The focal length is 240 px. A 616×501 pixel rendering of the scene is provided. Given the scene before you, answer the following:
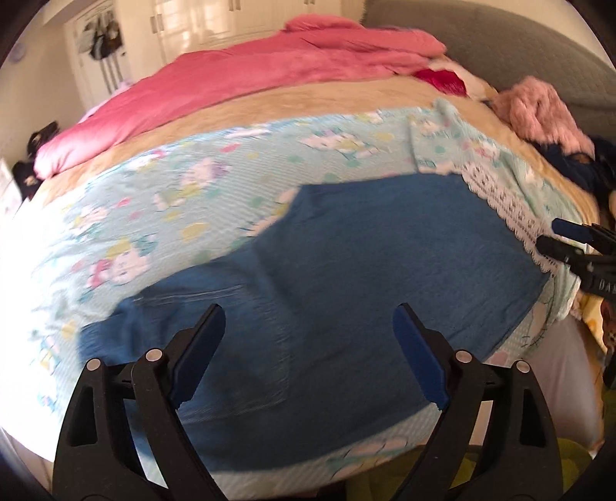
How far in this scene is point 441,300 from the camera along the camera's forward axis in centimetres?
17.1

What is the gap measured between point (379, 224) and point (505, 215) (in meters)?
0.192

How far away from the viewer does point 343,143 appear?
14.44 inches

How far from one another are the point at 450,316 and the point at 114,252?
390 mm

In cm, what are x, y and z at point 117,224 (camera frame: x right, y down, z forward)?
(-29.0, -3.3, 27.6)

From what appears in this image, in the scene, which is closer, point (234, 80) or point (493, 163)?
point (493, 163)

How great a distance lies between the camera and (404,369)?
15.0 cm

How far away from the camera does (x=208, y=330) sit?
91 millimetres

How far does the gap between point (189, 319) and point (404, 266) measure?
187mm

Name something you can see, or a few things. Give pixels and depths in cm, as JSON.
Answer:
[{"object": "blue pants", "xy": [346, 277], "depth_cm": 19.7}, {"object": "light blue cartoon-print sheet", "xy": [173, 192], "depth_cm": 30.8}, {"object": "tan blanket", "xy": [308, 100], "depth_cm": 52.5}, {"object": "pink quilt", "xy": [250, 73], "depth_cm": 57.7}]

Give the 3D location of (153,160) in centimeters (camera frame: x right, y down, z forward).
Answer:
(-30.9, -17.2, 38.1)

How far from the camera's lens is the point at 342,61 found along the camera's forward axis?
719 mm

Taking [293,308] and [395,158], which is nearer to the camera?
[293,308]

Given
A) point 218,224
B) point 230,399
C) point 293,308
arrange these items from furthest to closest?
point 218,224, point 293,308, point 230,399

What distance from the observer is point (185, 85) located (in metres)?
0.523

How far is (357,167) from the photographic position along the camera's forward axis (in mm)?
321

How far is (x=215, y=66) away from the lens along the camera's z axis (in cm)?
55.7

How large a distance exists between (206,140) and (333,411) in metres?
0.465
